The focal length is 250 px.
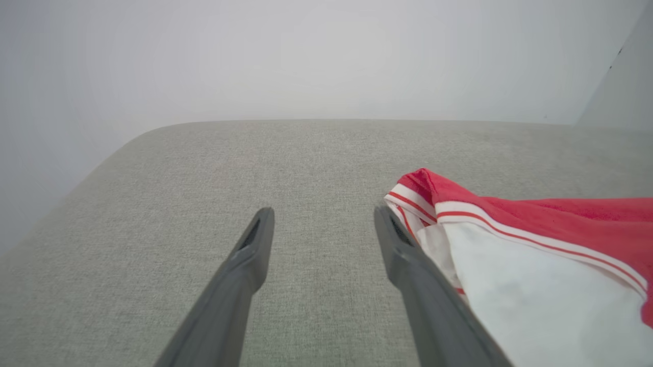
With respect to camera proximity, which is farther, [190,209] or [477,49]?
[477,49]

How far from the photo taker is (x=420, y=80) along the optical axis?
58.4 centimetres

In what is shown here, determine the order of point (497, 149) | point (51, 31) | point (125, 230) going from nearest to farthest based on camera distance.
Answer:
point (125, 230)
point (497, 149)
point (51, 31)

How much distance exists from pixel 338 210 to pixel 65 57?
0.680 meters

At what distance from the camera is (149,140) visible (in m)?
0.403

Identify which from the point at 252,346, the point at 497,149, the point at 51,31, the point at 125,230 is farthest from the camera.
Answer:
the point at 51,31

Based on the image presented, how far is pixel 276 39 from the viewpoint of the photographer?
517 millimetres

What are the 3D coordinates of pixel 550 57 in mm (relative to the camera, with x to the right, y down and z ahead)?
(522, -270, 562)

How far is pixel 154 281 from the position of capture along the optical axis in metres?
0.193

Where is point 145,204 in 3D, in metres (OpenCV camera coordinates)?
(-0.193, 0.033, 0.268)

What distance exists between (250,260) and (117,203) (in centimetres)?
28.6

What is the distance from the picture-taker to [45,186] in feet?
2.278

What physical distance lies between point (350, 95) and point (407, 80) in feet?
0.443

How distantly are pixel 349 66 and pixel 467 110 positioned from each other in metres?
0.326

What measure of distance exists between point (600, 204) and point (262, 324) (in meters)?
0.323

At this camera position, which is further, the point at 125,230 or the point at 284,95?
the point at 284,95

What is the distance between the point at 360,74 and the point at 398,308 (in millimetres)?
508

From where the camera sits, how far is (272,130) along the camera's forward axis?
1.330ft

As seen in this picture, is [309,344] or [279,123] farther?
[279,123]

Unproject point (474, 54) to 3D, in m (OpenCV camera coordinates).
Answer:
(0.334, -0.267, 0.555)

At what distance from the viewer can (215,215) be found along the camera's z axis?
0.810 ft

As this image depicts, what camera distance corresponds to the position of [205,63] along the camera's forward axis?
1.764 feet

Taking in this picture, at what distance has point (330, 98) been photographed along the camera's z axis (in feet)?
1.961
